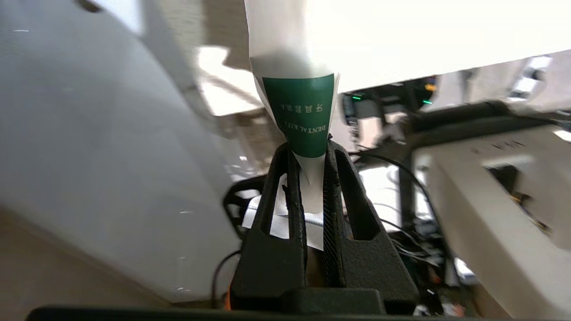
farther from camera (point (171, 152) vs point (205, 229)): point (205, 229)
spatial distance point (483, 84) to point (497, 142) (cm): 90.3
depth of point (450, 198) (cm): 36.6
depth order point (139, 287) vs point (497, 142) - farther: point (139, 287)
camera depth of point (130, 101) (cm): 98.1
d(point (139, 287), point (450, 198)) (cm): 132.1
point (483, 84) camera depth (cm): 110.9
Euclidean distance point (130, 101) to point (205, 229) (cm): 72.3
